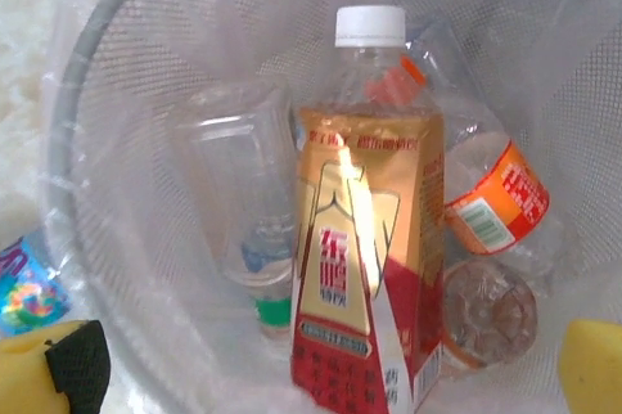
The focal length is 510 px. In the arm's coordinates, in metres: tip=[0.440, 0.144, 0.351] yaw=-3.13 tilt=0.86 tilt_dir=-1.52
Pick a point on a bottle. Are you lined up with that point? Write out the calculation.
Bottle: pixel (365, 358)
Going straight down, the gripper lands at: (346, 359)
Gap right in the picture ≈ 0.009 m
Gap up in the picture ≈ 0.001 m
Picture right, in the arm's axes = (cos(yaw), sin(yaw)) = (cos(-3.13), sin(-3.13)) = (-1.000, -0.012)
Picture up, in the arm's axes = (-sin(yaw), cos(yaw)) = (0.012, -1.000)
Move = gap right × picture right + gap up × picture up = 0.009 × (-1.000, -0.012) + 0.001 × (0.012, -1.000) = (-0.009, -0.001) m
Goal = tip + move = (0.440, 0.144) + (-0.009, -0.001) = (0.431, 0.143) m
Length of the move = √((-0.009)² + (-0.001)²) = 0.009 m
Lined up (within 0.02 m)? 0.009 < 0.02, so yes
